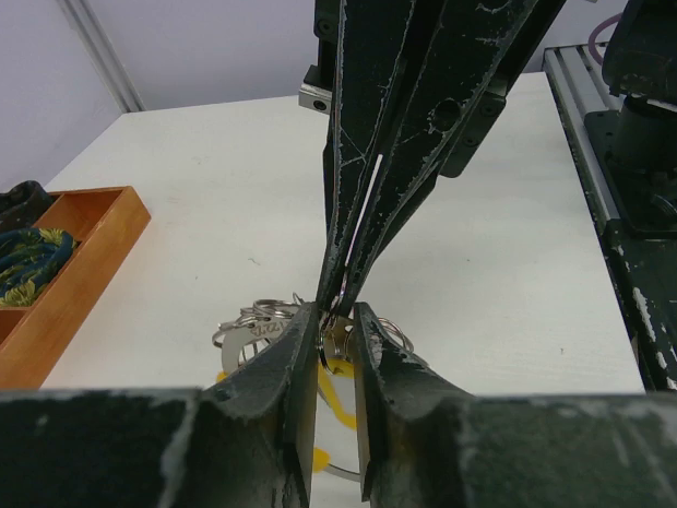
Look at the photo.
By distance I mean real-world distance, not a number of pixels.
The straight-line distance between the spot at column 94, row 61 and the spot at column 453, row 328 is 76 cm.
Between the spot at column 94, row 61 and the spot at column 577, row 342, the one lying at greater depth is the spot at column 94, row 61.
Of the pair the spot at column 420, row 46 and the spot at column 245, row 192, the one farther out is the spot at column 245, row 192.
Of the spot at column 102, row 34 and the spot at column 633, row 349, the camera is farther from the spot at column 102, row 34.
A string stretched from the spot at column 102, row 34 to the spot at column 245, row 192 would measure 46 cm.
Relative to the camera, the spot at column 453, row 328 sits at a depth of 32 cm.
The direct distance between the spot at column 633, row 349 and the spot at column 420, row 46 works out to 27 cm.
